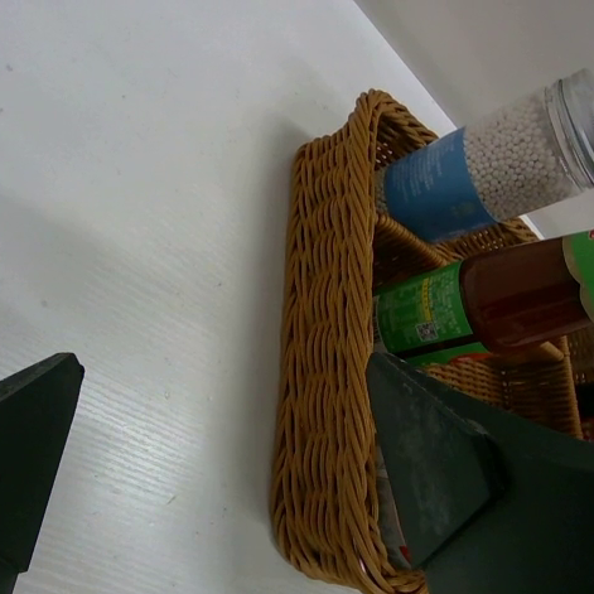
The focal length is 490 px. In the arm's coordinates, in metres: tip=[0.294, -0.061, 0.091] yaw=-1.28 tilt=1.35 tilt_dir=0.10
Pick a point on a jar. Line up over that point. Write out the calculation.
Jar: at (541, 150)
Where the gripper would land: (103, 406)
Error right in the image ≈ 0.147 m
Error up in the image ≈ 0.121 m
Image right, in the arm's axes = (cos(yaw), sin(yaw)) = (cos(-1.28), sin(-1.28)) = (0.287, -0.958)
Image up, in the arm's axes = (-sin(yaw), cos(yaw)) = (0.958, 0.287)
Move = error right × image right + error up × image up = 0.147 × (0.287, -0.958) + 0.121 × (0.958, 0.287) = (0.158, -0.106) m
Goal = tip + move = (0.294, -0.061) + (0.158, -0.106) = (0.452, -0.167) m
Length of the move = √(0.158² + (-0.106)²) = 0.190 m
Already lined up (within 0.02 m)? 0.190 ≥ 0.02, so no
